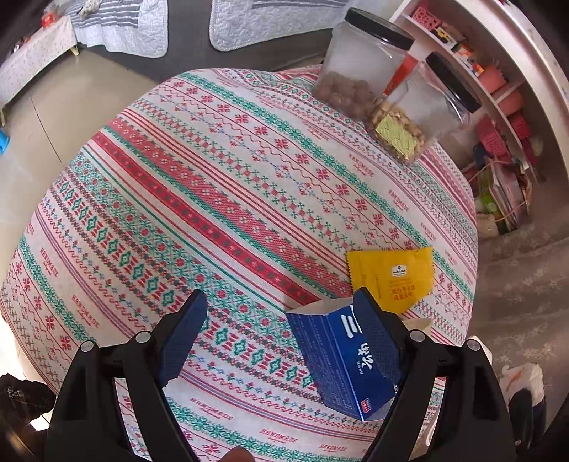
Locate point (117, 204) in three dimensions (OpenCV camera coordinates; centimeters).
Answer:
(-15.4, -2.9, 16.4)

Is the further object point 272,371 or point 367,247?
point 367,247

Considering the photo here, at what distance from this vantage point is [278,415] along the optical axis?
6.03 inches

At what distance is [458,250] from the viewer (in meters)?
0.28

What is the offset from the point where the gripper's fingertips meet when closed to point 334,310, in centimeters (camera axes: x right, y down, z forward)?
(3.7, 1.7, 1.1)

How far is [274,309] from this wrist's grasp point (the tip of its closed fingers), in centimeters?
6.1

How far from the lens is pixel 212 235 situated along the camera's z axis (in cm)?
18.4

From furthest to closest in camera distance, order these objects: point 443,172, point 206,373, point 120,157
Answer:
point 443,172
point 120,157
point 206,373

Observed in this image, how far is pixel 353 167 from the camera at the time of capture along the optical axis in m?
0.25

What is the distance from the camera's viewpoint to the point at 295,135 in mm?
239

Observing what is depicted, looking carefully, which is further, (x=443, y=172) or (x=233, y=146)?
(x=443, y=172)

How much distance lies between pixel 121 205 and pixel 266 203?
142mm

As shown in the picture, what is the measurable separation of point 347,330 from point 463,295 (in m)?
0.29

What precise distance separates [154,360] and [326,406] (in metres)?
0.18

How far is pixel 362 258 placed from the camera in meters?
0.21

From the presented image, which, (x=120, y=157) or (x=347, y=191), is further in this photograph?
(x=347, y=191)

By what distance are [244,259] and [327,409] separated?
17.4cm

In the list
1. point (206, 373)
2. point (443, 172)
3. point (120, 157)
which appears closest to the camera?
point (206, 373)

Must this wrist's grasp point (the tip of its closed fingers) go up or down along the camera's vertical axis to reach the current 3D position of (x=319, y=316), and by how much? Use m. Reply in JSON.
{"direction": "down", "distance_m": 0.022}

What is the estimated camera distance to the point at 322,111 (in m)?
0.27

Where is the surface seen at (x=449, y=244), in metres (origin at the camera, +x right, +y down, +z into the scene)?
(0.273, 0.015, 0.277)

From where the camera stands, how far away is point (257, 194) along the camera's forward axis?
0.21 meters

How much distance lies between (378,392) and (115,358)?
0.18 m

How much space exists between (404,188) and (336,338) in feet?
0.75

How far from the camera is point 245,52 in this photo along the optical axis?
394mm

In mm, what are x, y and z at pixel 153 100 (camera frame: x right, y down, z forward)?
(-159, -169, 202)

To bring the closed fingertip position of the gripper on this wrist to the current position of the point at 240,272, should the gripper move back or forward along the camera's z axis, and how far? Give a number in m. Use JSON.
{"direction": "forward", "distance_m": 0.053}
